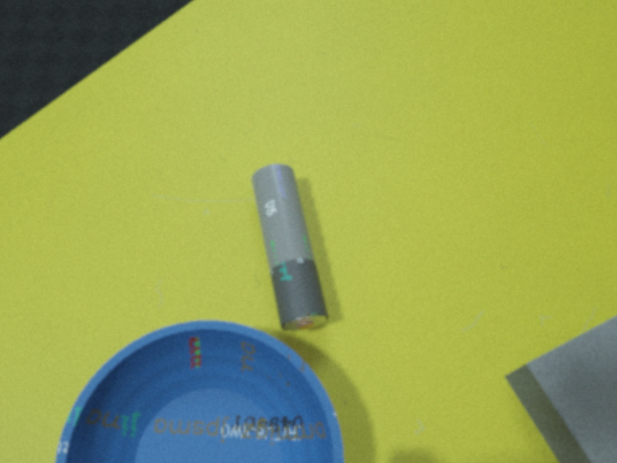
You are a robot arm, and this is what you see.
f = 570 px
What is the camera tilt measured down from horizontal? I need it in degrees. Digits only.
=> 64
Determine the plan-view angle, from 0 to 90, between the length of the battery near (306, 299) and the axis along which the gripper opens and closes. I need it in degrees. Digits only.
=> 78
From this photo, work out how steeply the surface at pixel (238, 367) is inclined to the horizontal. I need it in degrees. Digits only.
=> 47
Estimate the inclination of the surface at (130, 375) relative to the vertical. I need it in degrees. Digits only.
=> 32
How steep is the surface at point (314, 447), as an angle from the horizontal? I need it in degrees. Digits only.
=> 52
